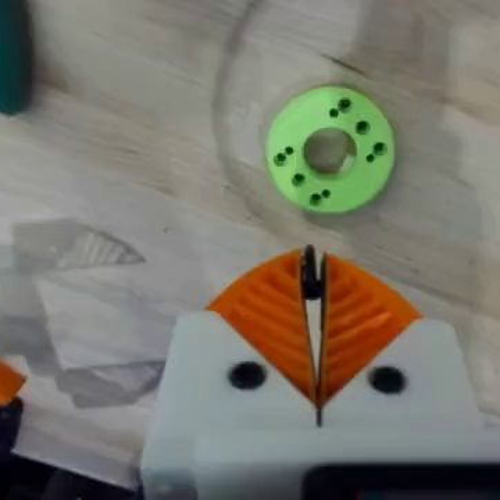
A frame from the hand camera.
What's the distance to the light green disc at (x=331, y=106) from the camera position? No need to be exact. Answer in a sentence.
It's about 13 inches away.
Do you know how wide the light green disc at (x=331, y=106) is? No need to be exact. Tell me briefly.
Around 3 inches, I'd say.
